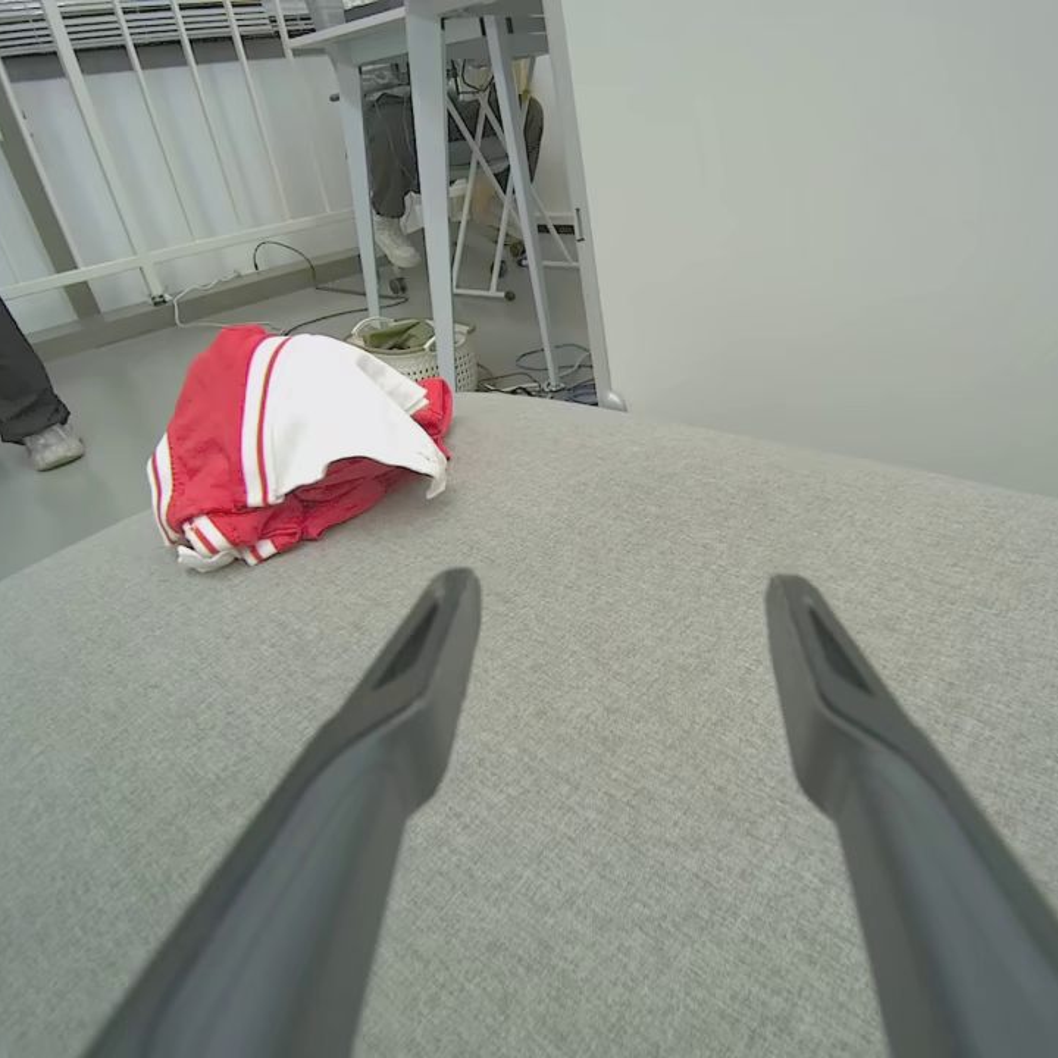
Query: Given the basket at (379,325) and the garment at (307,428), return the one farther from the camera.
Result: the basket
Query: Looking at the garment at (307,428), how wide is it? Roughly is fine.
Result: approximately 12 centimetres
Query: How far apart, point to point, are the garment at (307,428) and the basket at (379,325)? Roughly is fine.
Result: approximately 139 centimetres
